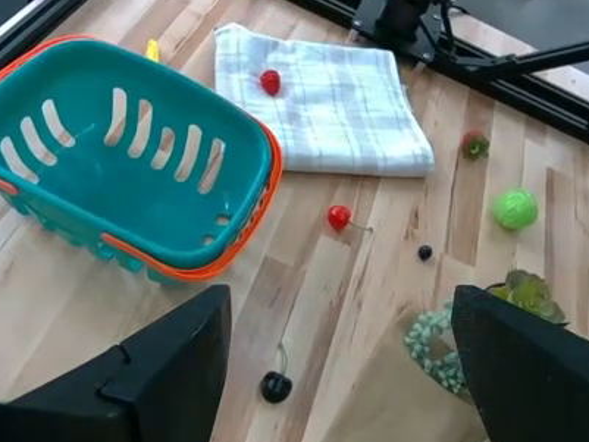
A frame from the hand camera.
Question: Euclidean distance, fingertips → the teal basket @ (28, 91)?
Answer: It measures 400 mm.

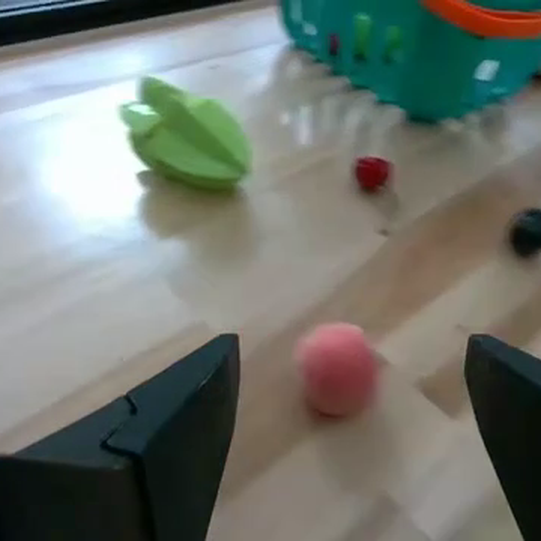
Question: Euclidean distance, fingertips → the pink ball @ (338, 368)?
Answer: It measures 60 mm.

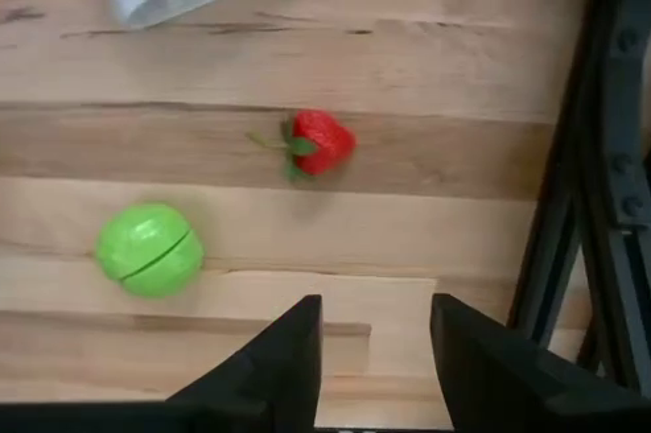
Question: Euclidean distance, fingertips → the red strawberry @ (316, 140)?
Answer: It measures 113 mm.

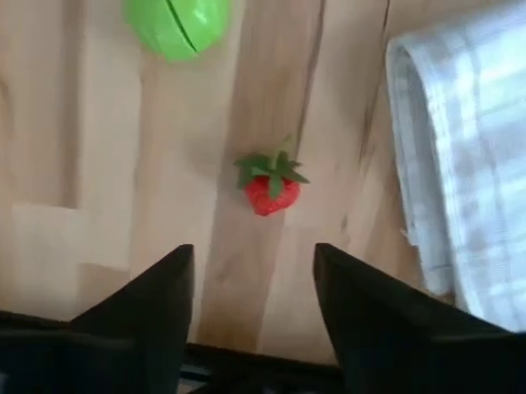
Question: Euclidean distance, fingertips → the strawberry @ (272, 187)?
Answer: It measures 83 mm.

